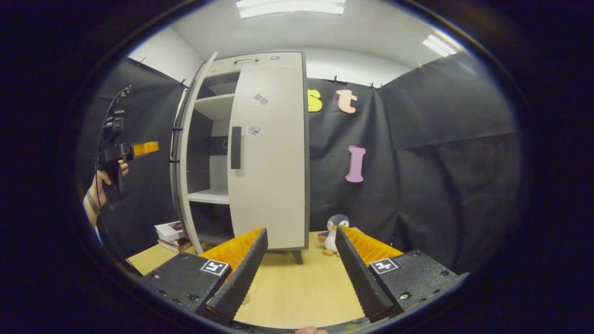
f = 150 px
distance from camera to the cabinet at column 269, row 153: 47cm
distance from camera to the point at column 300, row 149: 49cm
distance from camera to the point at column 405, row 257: 6cm
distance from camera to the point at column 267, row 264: 53cm
